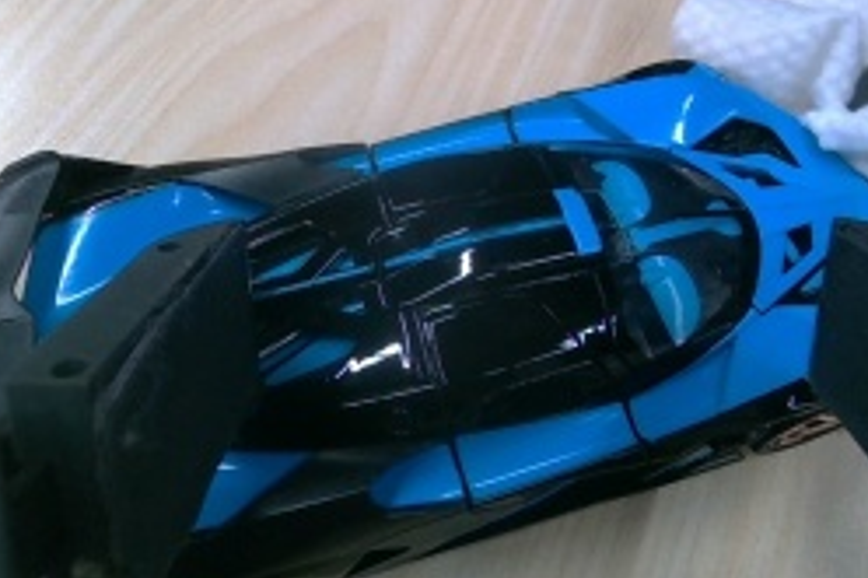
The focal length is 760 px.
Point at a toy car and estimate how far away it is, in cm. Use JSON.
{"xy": [537, 271], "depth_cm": 10.5}
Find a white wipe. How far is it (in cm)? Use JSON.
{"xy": [792, 40], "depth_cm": 14.4}
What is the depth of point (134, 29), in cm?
17.6
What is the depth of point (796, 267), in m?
0.12
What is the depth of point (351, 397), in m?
0.10
